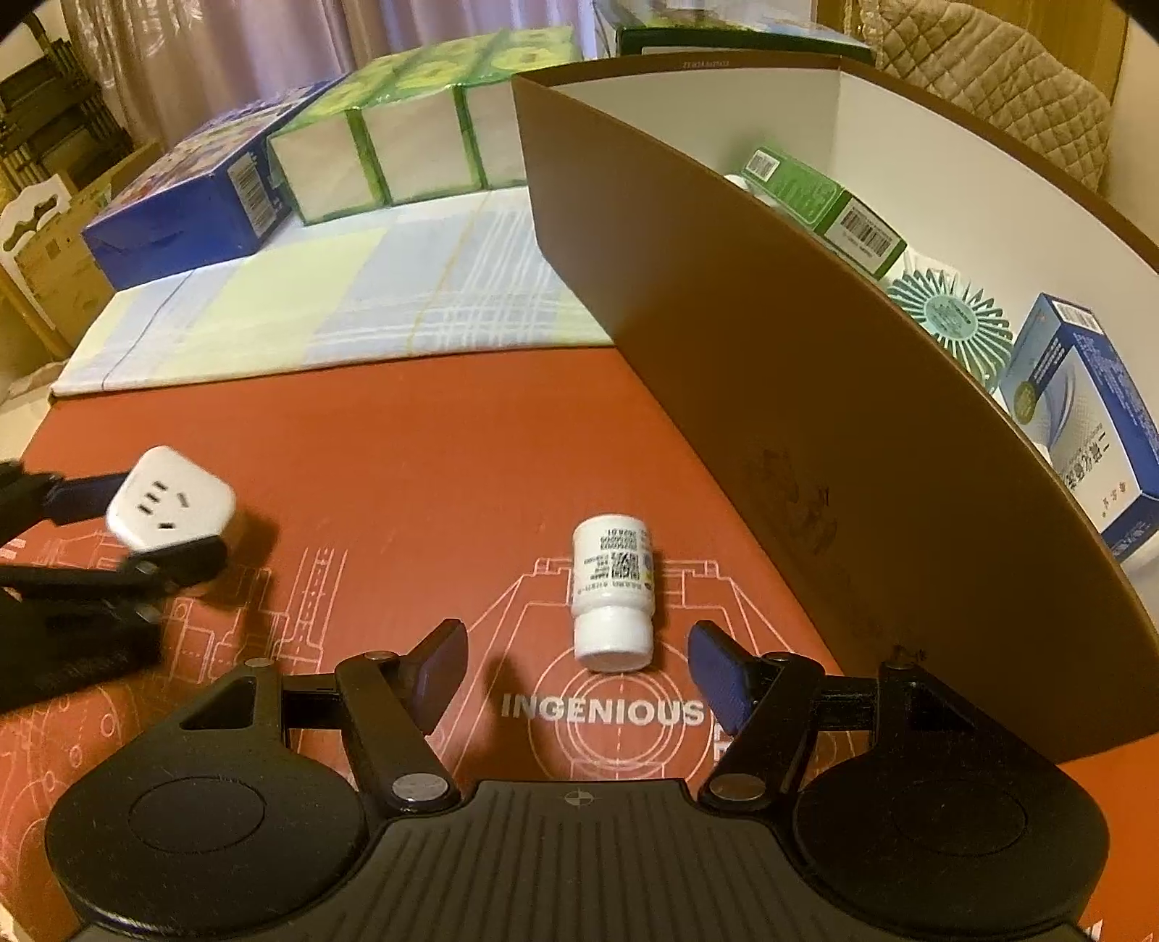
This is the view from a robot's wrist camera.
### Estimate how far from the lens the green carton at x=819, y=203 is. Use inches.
Close to 8.7 in.

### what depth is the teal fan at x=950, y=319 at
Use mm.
Looks like 175 mm.

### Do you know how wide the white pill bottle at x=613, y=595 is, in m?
Around 0.027 m, I'd say.

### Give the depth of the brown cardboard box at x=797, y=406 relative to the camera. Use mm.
137 mm from the camera.

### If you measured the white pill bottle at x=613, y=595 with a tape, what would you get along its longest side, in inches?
Approximately 2.0 in.

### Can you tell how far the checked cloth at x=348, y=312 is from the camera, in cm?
29.9 cm, roughly.

